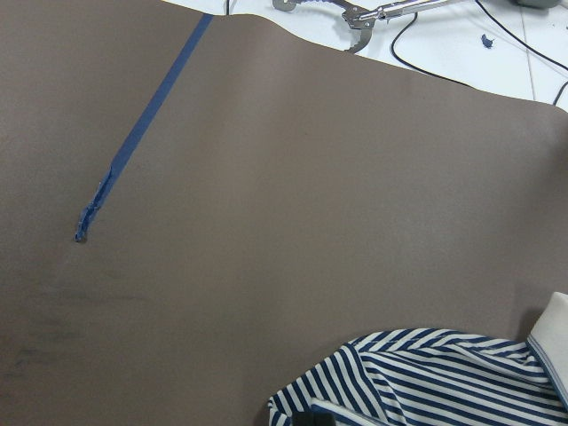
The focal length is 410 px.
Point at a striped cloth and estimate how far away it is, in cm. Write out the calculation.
Pixel: (421, 376)
Edge pixels: (301, 377), (547, 377)
Apparent size = 547 - 301 = 246 px
True size ≈ 14.7 cm
Distance = focal length * true size / apparent size = 410 * 14.7 / 246 = 24.5 cm
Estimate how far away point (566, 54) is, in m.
0.646
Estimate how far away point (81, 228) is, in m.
0.262
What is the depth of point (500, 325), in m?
0.269
